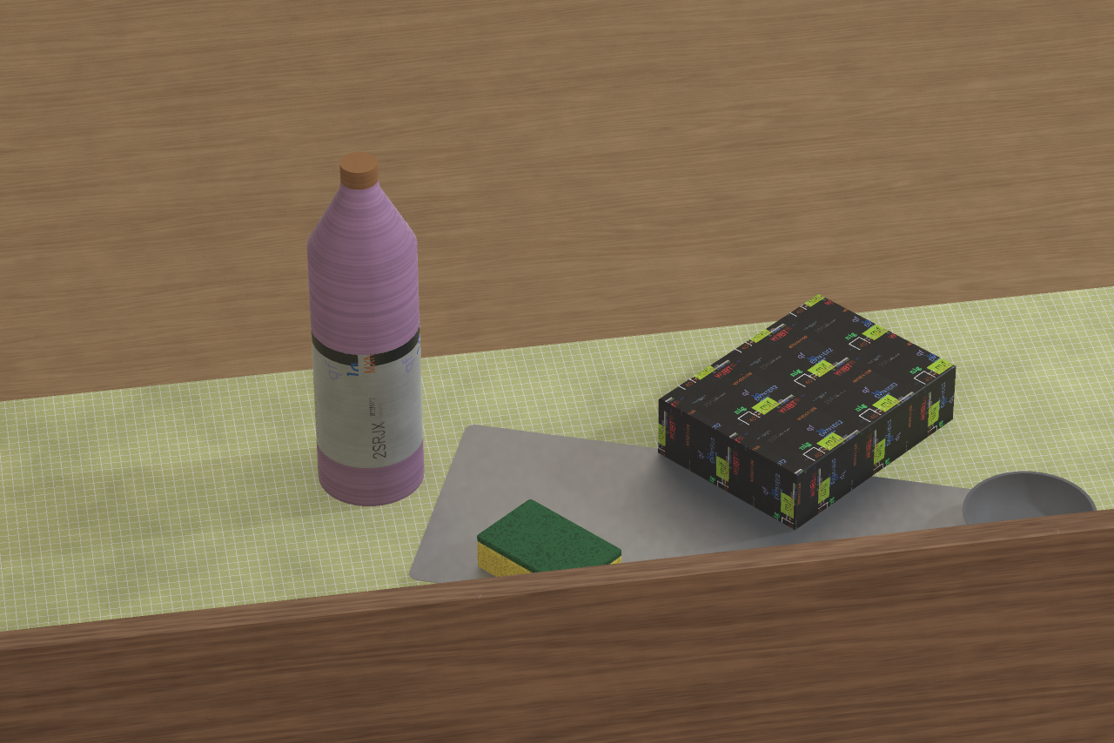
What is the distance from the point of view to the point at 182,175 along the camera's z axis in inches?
211.55

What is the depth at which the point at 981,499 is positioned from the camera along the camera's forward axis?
3.493 m

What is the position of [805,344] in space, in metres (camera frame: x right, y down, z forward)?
(0.209, -0.022, 3.593)

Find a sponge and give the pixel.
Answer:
[540, 544]

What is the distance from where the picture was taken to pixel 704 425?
11.507 feet

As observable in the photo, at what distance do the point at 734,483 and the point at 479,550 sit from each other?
228 mm

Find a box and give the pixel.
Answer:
(806, 411)

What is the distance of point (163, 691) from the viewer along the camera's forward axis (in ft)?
9.193

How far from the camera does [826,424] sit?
138.02 inches

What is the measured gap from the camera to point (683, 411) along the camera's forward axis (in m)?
3.521

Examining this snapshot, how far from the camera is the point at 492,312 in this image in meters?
5.134

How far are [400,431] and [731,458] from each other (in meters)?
0.272

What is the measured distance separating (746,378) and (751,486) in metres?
0.105

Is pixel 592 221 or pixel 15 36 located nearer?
pixel 592 221

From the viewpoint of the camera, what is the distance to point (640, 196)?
533.0 centimetres

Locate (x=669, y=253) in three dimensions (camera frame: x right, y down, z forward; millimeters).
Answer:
(138, -144, 5231)

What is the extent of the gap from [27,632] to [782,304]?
2460mm

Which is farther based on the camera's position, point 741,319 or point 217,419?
point 741,319

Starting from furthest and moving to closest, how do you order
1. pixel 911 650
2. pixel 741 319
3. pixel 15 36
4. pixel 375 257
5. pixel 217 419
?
1. pixel 15 36
2. pixel 741 319
3. pixel 217 419
4. pixel 375 257
5. pixel 911 650
